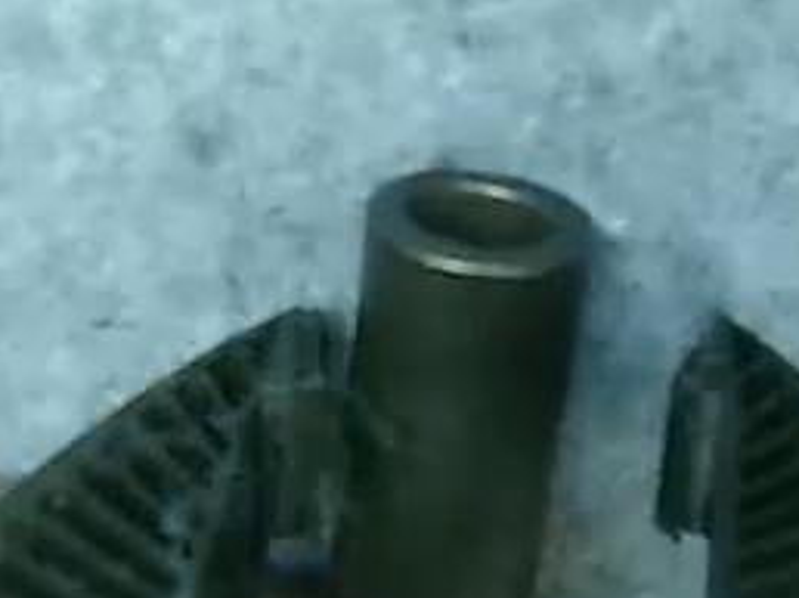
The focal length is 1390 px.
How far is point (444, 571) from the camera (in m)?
0.12
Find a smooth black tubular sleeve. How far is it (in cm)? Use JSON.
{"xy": [472, 292], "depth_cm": 10.4}
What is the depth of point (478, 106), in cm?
11.5
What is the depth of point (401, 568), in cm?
11.5
